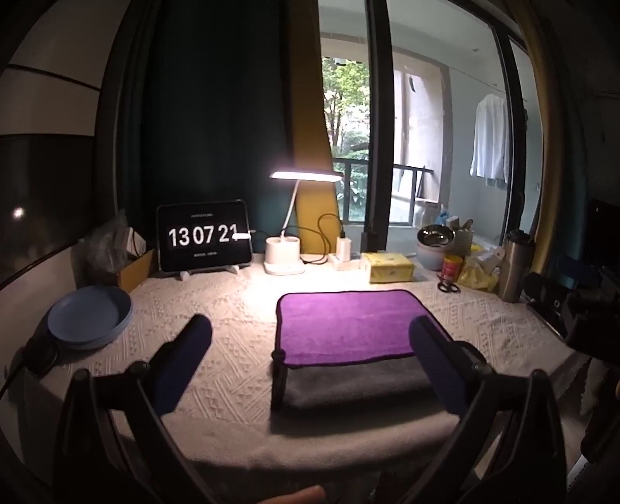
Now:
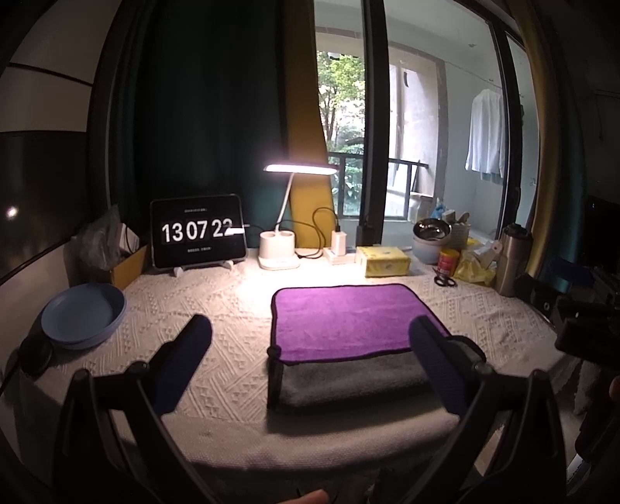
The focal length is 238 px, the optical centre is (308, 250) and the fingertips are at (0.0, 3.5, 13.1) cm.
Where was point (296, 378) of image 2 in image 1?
[300, 381]
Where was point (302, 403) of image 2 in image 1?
[305, 406]
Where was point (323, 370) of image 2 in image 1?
[327, 373]
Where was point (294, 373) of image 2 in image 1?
[298, 376]
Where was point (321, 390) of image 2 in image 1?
[324, 393]
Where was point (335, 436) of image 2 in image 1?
[337, 438]
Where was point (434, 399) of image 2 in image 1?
[436, 404]
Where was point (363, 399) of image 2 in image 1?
[365, 402]
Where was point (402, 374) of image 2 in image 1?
[404, 378]
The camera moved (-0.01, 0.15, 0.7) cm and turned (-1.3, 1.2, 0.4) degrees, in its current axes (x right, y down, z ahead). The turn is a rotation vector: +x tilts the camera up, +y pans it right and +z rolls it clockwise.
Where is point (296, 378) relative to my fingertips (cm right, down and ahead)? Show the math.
In image 1: (300, 381)
Lens distortion: too large to triangulate
Estimated depth ≈ 25.9 cm
Right of the camera ≈ -1.5 cm
Down from the camera ≈ 15.5 cm
Offset = (right, down, depth) − fingertips = (-1.5, 15.5, 25.9) − (0.0, 3.5, 13.1) = (-1.5, 12.0, 12.8) cm
Would closing now pinch that exact spot? no
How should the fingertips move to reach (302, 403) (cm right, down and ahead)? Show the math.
In image 1: (305, 406)
Lens distortion: too large to triangulate
Estimated depth ≈ 21.6 cm
Right of the camera ≈ -0.6 cm
Down from the camera ≈ 16.3 cm
Offset = (right, down, depth) − fingertips = (-0.6, 16.3, 21.6) − (0.0, 3.5, 13.1) = (-0.6, 12.8, 8.5) cm
Would closing now pinch that exact spot? no
